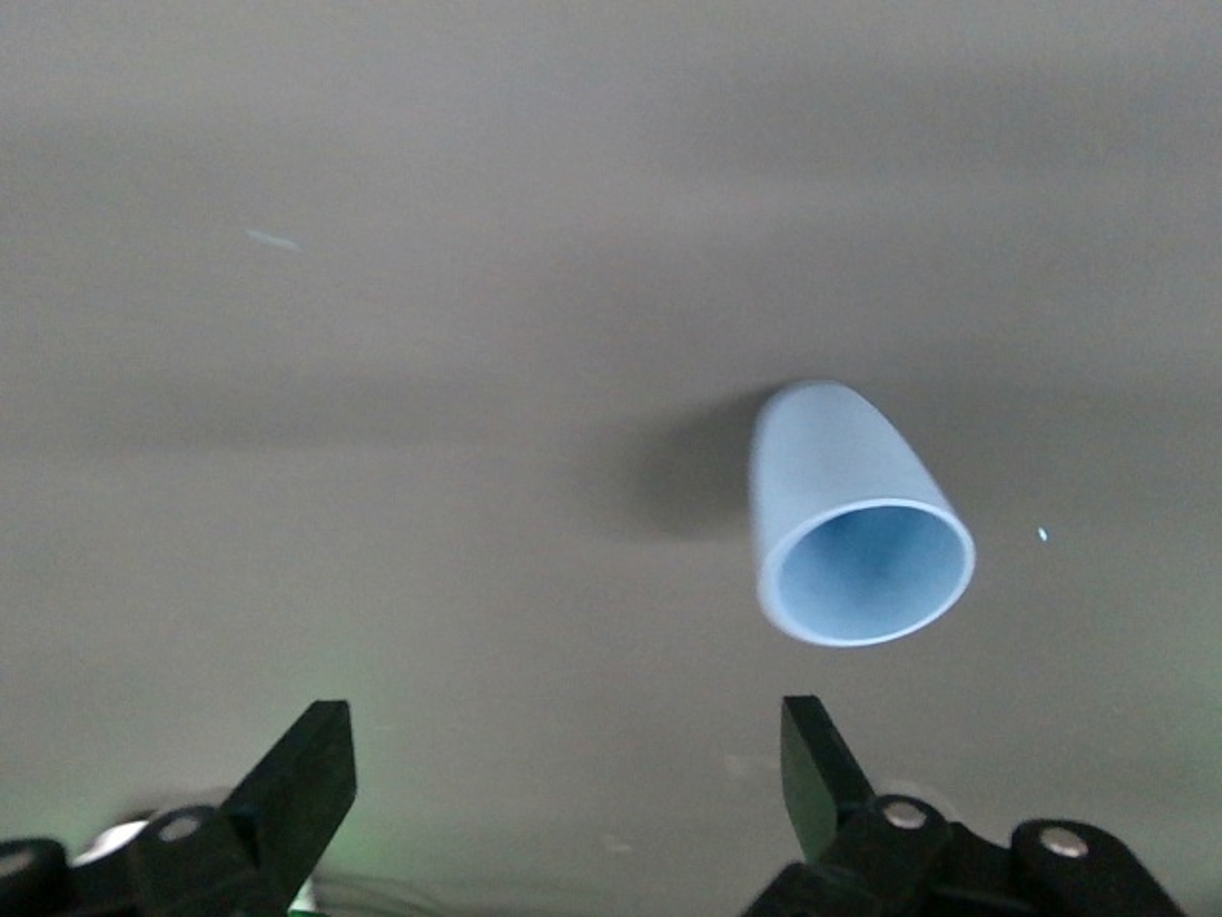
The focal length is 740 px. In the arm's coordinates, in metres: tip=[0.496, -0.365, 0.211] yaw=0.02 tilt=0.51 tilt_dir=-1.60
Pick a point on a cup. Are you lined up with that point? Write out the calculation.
Cup: pixel (825, 501)
Where the gripper would land: (603, 338)
Error right in the picture ≈ 0.082 m
Error up in the picture ≈ -0.015 m
Picture right, in the arm's axes = (cos(yaw), sin(yaw)) = (cos(0.02), sin(0.02)) = (1.000, 0.020)
Picture up, in the arm's axes = (-sin(yaw), cos(yaw)) = (-0.020, 1.000)
Move = error right * picture right + error up * picture up = 0.082 * (1.000, 0.020) + (-0.015) * (-0.020, 1.000) = (0.082, -0.013) m
Target = tip + move = (0.496, -0.365) + (0.082, -0.013) = (0.578, -0.378) m
Distance to move = sqrt(0.082^2 + (-0.013)^2) = 0.083 m
Lined up (within 0.02 m)? 0.083 >= 0.02, so no
